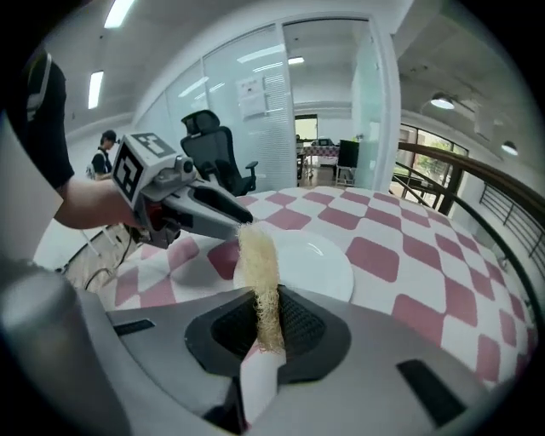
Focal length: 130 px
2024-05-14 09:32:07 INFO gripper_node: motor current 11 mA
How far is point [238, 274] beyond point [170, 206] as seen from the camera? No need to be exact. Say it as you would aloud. thirty-nine millimetres
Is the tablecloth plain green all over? No, it has a pink and white checkered pattern.
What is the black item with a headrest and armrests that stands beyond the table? It is an office chair.
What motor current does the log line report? 11 mA
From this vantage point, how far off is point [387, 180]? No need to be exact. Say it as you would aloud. one thousand two millimetres
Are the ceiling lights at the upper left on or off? On
